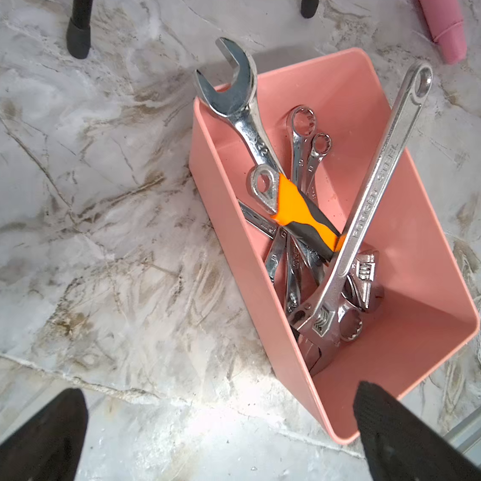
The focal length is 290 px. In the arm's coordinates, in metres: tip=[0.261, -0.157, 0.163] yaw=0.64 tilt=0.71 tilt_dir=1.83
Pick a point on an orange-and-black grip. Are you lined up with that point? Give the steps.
Orange-and-black grip: pixel (298, 215)
Spot straight below the gripper: (167, 337)
Error right in the picture ≈ 0.076 m
Error up in the picture ≈ 0.082 m
Picture right, in the arm's axes = (cos(yaw), sin(yaw)) = (cos(0.64), sin(0.64)) = (0.802, 0.597)
Picture up, in the arm's axes = (-sin(yaw), cos(yaw)) = (-0.597, 0.802)
Move = error right · picture right + error up · picture up = 0.076 · (0.802, 0.597) + 0.082 · (-0.597, 0.802) = (0.012, 0.111) m
New position = tip + move = (0.261, -0.157) + (0.012, 0.111) = (0.273, -0.046) m
Length of the move = √(0.012² + 0.111²) = 0.112 m
Lined up (within 0.02 m)? 0.112 ≥ 0.02, so no
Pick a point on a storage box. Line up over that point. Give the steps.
Storage box: pixel (425, 321)
Spot straight below the gripper: (167, 337)
Error right in the picture ≈ 0.209 m
Error up in the picture ≈ 0.010 m
Picture right, in the arm's axes = (cos(yaw), sin(yaw)) = (cos(0.64), sin(0.64)) = (0.802, 0.597)
Picture up, in the arm's axes = (-sin(yaw), cos(yaw)) = (-0.597, 0.802)
Move = error right · picture right + error up · picture up = 0.209 · (0.802, 0.597) + 0.010 · (-0.597, 0.802) = (0.162, 0.133) m
New position = tip + move = (0.261, -0.157) + (0.162, 0.133) = (0.423, -0.024) m
Length of the move = √(0.162² + 0.133²) = 0.210 m
Lined up already (within 0.02 m)? 0.210 ≥ 0.02, so no
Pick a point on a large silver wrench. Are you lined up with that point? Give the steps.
Large silver wrench: pixel (315, 319)
Spot straight below the gripper: (167, 337)
Error right in the picture ≈ 0.110 m
Error up in the picture ≈ 0.013 m
Picture right, in the arm's axes = (cos(yaw), sin(yaw)) = (cos(0.64), sin(0.64)) = (0.802, 0.597)
Picture up, in the arm's axes = (-sin(yaw), cos(yaw)) = (-0.597, 0.802)
Move = error right · picture right + error up · picture up = 0.110 · (0.802, 0.597) + 0.013 · (-0.597, 0.802) = (0.080, 0.076) m
New position = tip + move = (0.261, -0.157) + (0.080, 0.076) = (0.341, -0.081) m
Length of the move = √(0.080² + 0.076²) = 0.110 m
Lined up (within 0.02 m)? 0.110 ≥ 0.02, so no
